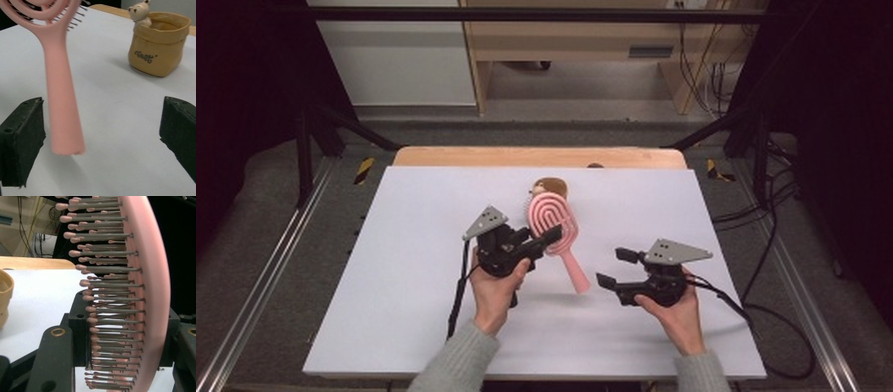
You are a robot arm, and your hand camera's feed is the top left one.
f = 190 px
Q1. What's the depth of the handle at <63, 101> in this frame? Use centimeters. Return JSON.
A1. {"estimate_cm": 14.6}

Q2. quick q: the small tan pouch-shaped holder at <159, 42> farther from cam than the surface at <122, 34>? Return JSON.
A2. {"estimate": false}

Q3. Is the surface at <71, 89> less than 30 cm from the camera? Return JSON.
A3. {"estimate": true}

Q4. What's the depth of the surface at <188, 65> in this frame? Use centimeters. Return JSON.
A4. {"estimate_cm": 31.6}

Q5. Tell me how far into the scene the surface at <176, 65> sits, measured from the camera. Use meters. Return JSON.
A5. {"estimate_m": 0.296}

